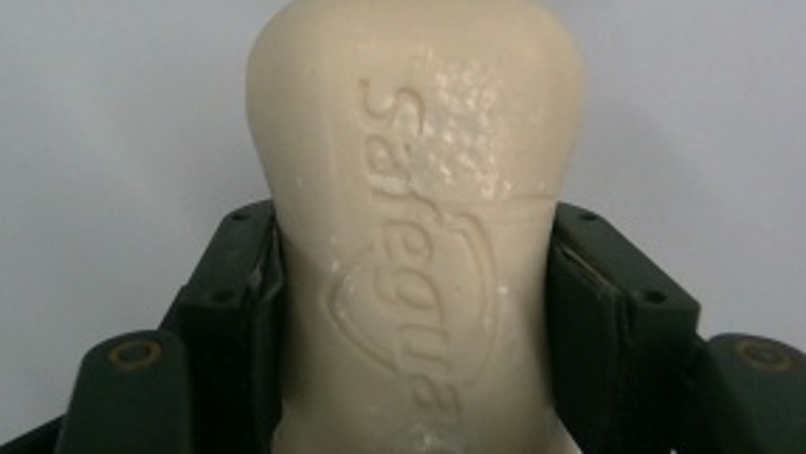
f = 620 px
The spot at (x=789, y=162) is 0.0 in above the table.
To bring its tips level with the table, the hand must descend 2.7 in.
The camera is 7.1 in above the table.
